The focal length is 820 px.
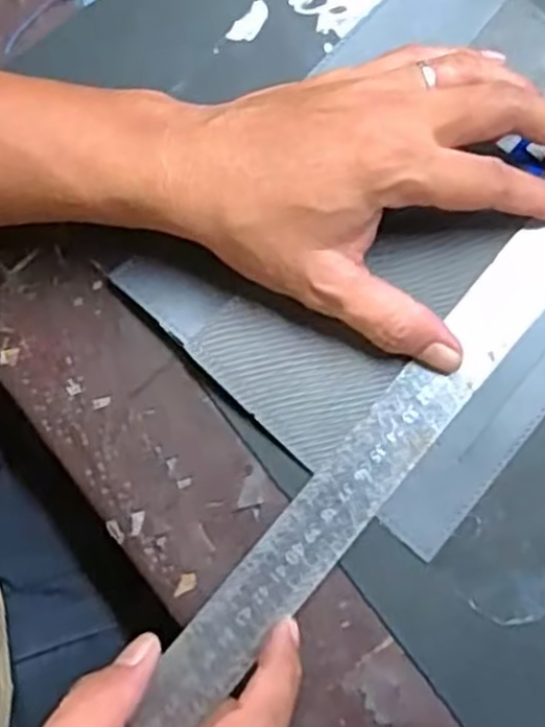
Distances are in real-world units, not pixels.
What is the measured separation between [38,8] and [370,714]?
339mm

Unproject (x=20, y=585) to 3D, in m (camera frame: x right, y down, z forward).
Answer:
(-0.117, 0.103, 0.426)

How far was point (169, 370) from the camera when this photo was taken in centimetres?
35.6

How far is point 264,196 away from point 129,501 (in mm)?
137

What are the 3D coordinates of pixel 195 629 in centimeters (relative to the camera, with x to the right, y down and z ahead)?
(-2.7, 9.9, 33.6)

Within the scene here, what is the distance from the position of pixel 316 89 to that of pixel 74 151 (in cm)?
9.6

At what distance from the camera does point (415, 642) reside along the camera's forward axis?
324 mm

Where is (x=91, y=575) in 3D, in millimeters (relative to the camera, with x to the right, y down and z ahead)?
(-85, 99, 426)

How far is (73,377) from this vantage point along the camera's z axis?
36.1cm

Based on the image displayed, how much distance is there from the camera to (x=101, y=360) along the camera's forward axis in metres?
0.36

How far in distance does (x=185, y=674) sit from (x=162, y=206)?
0.18m

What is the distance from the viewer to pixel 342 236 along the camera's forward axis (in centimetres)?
30.8

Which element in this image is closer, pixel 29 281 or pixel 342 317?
pixel 342 317

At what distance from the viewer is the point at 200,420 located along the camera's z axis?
0.35 meters

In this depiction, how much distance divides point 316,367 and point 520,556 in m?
0.11

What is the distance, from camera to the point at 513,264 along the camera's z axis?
13.26 inches

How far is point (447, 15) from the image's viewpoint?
35.8 cm

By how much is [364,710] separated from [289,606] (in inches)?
1.83

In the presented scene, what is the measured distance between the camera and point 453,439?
0.33m
